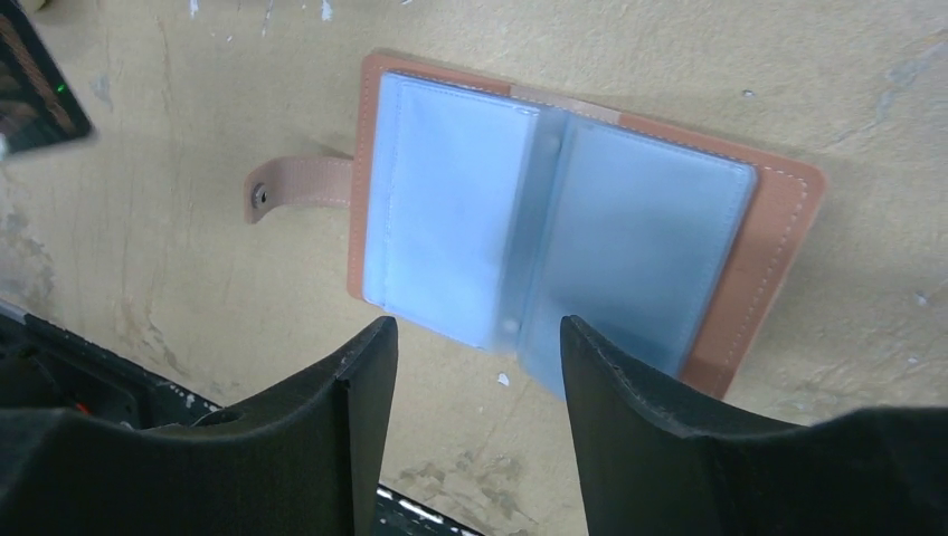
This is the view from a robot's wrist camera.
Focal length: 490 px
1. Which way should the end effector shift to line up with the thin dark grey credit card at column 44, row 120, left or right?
With the gripper as reference, the thin dark grey credit card at column 44, row 120 sits to the left.
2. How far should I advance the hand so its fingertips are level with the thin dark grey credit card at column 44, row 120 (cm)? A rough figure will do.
Projected onto the approach axis, the distance from the fingertips to the thin dark grey credit card at column 44, row 120 comes to 1 centimeter.
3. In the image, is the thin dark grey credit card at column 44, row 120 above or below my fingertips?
The thin dark grey credit card at column 44, row 120 appears above the fingertips in the image.
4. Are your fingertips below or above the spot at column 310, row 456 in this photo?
The fingertips appear above the spot at column 310, row 456 in the photo.
